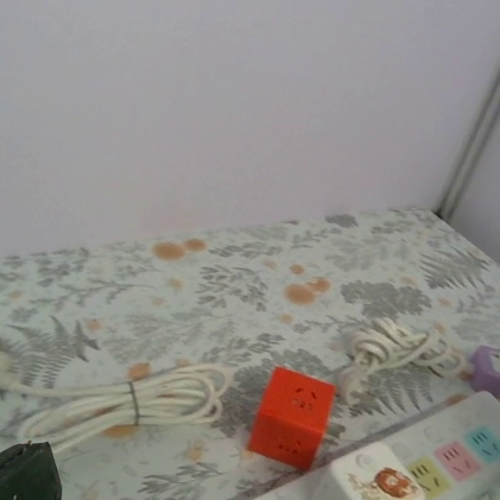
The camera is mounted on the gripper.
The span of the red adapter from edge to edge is 6 centimetres.
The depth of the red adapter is 43 centimetres.
